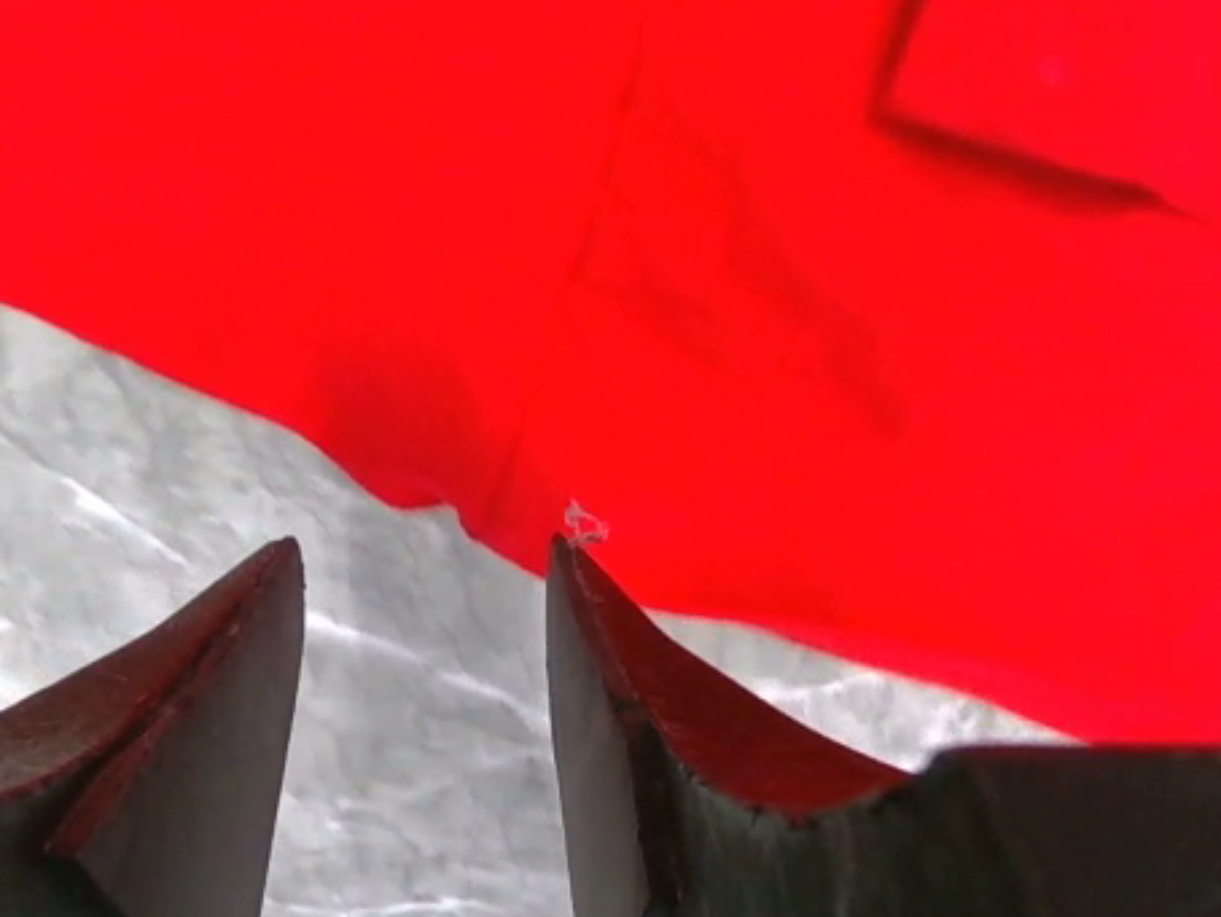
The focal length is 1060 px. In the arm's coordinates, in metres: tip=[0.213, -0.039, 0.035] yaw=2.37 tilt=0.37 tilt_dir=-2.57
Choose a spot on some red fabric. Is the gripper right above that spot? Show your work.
Red fabric: pixel (533, 146)
Where the gripper would land: (411, 465)
Offset right in the picture ≈ 0.019 m
Offset up in the picture ≈ 0.052 m
Picture right, in the arm's axes = (cos(yaw), sin(yaw)) = (cos(2.37), sin(2.37)) = (-0.717, 0.697)
Picture up, in the arm's axes = (-sin(yaw), cos(yaw)) = (-0.697, -0.717)
Move = offset right × picture right + offset up × picture up = 0.019 × (-0.717, 0.697) + 0.052 × (-0.697, -0.717) = (-0.050, -0.024) m
Target = tip + move = (0.213, -0.039) + (-0.050, -0.024) = (0.163, -0.063) m
Distance to move = √((-0.050)² + (-0.024)²) = 0.055 m
Lined up (within 0.02 m)? 0.055 ≥ 0.02, so no
